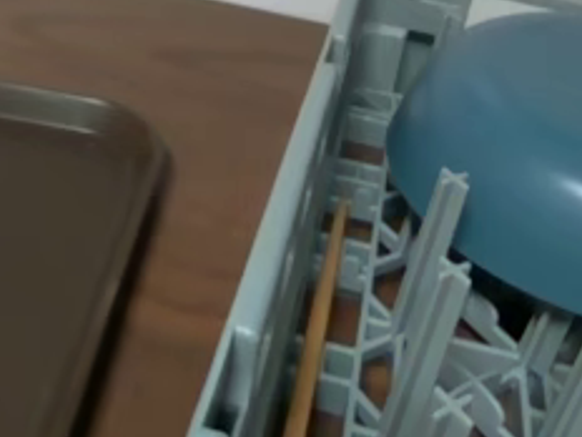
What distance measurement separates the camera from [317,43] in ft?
1.886

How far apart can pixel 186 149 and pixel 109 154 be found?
0.042m

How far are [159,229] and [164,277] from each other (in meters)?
0.034

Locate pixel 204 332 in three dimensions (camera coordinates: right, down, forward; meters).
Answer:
(-0.035, 0.046, 0.340)

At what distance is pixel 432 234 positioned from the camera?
0.999 feet

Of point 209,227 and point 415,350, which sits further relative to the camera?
point 209,227

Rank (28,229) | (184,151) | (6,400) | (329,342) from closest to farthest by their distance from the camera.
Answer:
(6,400), (329,342), (28,229), (184,151)

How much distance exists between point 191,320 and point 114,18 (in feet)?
0.945

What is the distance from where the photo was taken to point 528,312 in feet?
1.161

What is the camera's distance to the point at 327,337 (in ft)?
1.102

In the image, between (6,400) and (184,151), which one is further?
(184,151)

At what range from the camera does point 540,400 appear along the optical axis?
32.1 cm

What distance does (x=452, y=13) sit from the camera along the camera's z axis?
47.4 centimetres

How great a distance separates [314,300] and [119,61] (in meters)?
0.246

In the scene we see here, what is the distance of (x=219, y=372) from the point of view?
0.194m

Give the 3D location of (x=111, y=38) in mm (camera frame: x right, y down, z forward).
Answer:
(-119, -119, 530)

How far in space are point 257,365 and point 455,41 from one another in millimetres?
214

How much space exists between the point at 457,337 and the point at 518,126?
0.088m

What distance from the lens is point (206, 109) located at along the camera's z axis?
0.480m

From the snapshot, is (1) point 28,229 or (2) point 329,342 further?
(1) point 28,229

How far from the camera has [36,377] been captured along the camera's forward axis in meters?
0.307

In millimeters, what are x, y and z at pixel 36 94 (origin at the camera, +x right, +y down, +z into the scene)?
(-138, -68, 437)

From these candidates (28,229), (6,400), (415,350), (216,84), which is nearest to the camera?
(415,350)
